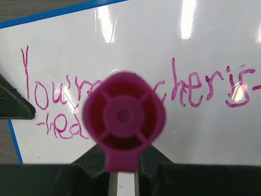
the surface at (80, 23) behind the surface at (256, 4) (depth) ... 1.9 inches.
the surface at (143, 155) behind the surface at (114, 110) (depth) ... 0.9 inches.
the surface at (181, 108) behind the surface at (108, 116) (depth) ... 3.9 inches.
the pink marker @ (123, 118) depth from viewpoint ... 2.6 inches.
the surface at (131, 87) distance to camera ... 2.7 inches.
